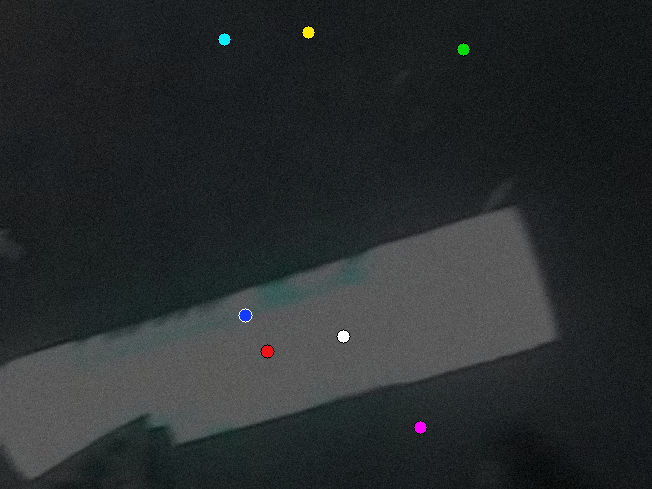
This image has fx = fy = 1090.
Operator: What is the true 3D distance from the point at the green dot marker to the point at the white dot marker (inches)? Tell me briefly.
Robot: 1.8 in
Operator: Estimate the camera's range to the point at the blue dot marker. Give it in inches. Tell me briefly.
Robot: About 6.6 in.
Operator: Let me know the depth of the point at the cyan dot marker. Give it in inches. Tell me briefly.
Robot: Roughly 6.0 in from the viewpoint.
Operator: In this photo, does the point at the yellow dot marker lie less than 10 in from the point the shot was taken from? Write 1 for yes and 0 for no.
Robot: 1
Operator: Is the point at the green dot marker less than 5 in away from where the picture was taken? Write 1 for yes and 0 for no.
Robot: 0
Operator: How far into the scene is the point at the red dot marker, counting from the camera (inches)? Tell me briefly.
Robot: Estimated at 6.7 in.
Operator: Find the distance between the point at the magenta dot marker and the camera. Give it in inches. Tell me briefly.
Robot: Maybe 7.0 in.
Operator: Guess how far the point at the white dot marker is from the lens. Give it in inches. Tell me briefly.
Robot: That's 6.6 in.
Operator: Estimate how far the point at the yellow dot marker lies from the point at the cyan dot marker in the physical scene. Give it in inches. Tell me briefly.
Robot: That's roughly 0.5 in.
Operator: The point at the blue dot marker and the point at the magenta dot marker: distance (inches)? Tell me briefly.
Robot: Around 1.4 in, point to point.
